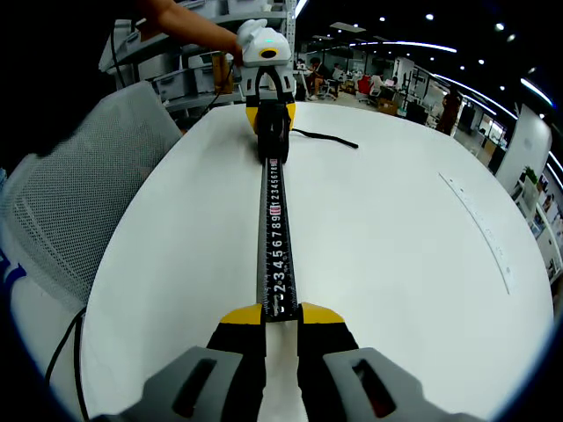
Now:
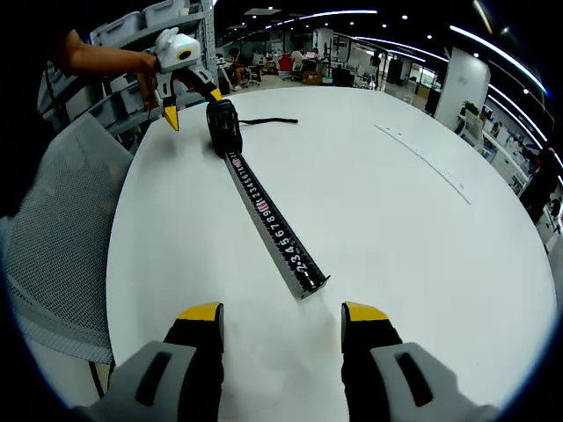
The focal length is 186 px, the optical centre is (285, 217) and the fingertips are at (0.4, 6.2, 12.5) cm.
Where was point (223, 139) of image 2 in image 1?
[267, 142]
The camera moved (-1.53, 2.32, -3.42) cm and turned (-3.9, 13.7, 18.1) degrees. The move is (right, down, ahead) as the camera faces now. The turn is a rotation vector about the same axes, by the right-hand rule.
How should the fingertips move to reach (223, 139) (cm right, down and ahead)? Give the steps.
Match in image 1: (267, 142)
Lens distortion: too large to triangulate
Depth ≈ 25.6 cm
Right of the camera ≈ -9.5 cm
Down from the camera ≈ -11.9 cm
Offset = (right, down, depth) - fingertips = (-9.5, -11.9, 25.6) - (0.4, 6.2, 12.5) = (-9.9, -18.1, 13.1) cm
If I closed now, would that point be between the fingertips? no
